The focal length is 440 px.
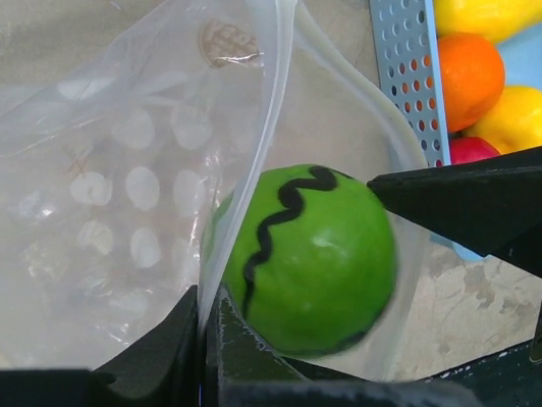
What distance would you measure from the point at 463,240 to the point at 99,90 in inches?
10.36

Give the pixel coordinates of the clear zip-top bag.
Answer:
(101, 192)

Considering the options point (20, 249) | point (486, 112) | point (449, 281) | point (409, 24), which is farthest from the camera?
point (449, 281)

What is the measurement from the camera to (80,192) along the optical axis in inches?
12.43

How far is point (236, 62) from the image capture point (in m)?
0.346

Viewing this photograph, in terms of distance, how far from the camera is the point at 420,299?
0.426m

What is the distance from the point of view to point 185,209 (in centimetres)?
33.5

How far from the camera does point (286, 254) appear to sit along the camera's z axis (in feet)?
0.477

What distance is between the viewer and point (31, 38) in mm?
298

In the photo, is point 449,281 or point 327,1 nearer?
point 327,1

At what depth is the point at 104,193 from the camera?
1.050ft

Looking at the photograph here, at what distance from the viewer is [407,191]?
0.591ft

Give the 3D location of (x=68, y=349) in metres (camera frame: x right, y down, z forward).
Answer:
(-0.157, 0.113, 0.323)

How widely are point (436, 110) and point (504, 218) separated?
0.552 ft

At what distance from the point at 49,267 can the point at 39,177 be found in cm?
6.8

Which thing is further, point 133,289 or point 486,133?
point 486,133

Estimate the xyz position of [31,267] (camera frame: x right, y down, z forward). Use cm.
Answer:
(-18.0, 4.8, 31.1)

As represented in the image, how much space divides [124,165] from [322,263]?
0.225m
